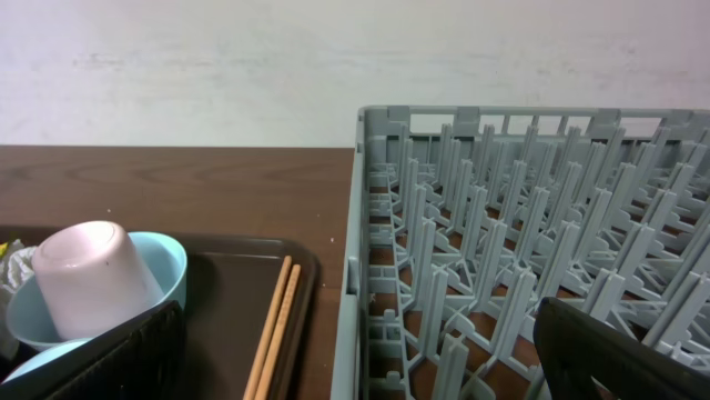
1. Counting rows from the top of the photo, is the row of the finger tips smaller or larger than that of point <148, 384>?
Smaller
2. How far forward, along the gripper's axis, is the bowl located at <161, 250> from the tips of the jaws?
192mm
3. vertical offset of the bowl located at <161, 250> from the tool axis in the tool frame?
Down by 100mm
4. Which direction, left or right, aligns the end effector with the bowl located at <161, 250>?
Left
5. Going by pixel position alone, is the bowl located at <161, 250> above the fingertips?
Yes
